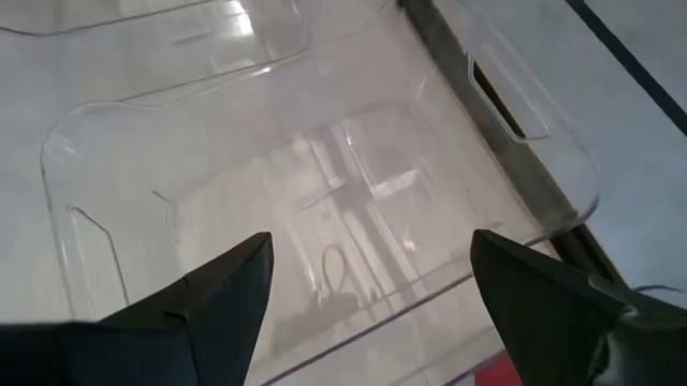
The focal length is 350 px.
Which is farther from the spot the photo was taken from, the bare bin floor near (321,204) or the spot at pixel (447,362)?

The bare bin floor near (321,204).

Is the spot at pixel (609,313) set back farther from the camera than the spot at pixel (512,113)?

No.

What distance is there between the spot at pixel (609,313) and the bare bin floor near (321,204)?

~9.2 inches.

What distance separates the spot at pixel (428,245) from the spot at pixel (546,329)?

~7.9 inches.

